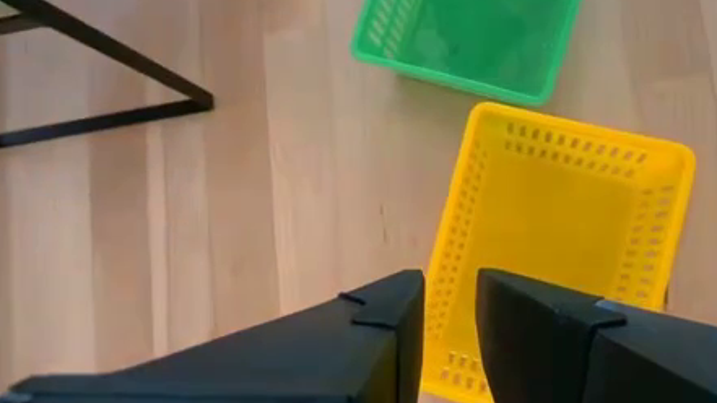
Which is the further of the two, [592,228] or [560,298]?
[592,228]

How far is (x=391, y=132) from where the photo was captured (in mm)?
353

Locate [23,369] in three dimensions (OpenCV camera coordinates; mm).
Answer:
(-243, 123, 399)

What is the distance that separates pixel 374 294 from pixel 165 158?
342mm

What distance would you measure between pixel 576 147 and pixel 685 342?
9.91 inches

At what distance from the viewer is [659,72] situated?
318 mm

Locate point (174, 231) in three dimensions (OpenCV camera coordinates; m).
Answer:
(-0.129, 0.021, 0.383)

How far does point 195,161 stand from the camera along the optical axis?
385 mm

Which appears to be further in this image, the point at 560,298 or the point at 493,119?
the point at 493,119

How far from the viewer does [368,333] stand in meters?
0.060

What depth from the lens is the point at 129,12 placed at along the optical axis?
1.353 ft

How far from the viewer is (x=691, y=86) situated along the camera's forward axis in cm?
31.3

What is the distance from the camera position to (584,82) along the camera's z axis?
0.328 m

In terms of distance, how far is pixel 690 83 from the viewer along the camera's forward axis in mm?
314

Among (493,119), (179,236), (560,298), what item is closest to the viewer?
(560,298)

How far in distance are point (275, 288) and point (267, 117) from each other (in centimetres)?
11.9

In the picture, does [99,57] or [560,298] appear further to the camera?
[99,57]

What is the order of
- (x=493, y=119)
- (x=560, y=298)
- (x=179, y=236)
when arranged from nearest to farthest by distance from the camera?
(x=560, y=298) < (x=493, y=119) < (x=179, y=236)

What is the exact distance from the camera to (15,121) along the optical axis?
431 millimetres

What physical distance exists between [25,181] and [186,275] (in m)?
0.157

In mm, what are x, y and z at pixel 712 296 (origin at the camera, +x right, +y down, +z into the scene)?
(212, 57, 295)

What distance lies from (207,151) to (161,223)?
2.38 inches

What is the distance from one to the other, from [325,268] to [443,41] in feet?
0.564
